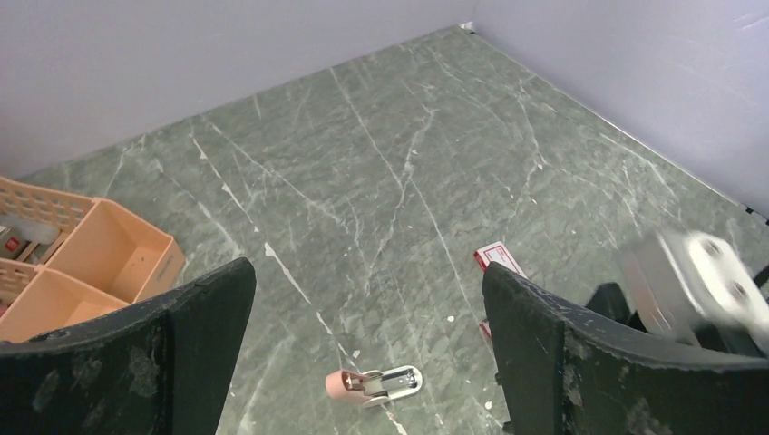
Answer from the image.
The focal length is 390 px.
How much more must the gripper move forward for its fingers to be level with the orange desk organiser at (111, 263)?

5.8 in.

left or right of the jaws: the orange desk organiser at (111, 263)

Left.

